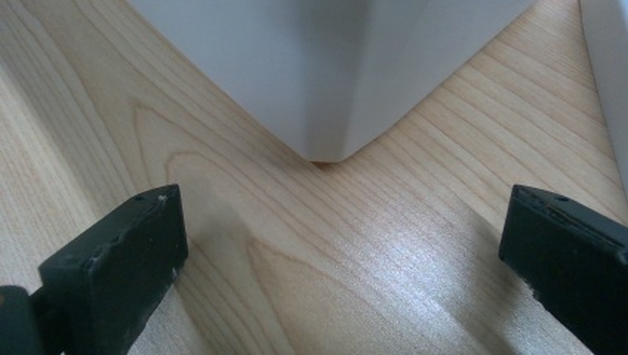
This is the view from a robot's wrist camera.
I need to know which is nearer the camera, pixel (x=194, y=204) or pixel (x=248, y=49). pixel (x=248, y=49)
How far from the camera would you say pixel (x=510, y=166) is, in m? Just the number. 0.110
Find the depth of pixel (x=345, y=216). In m, please. Just the number. 0.103
How far is pixel (x=560, y=144) from me, looking through this camera, in m? Just the number. 0.114
Please report the distance between the lens and pixel (x=495, y=110). In m, please. Just the number. 0.121
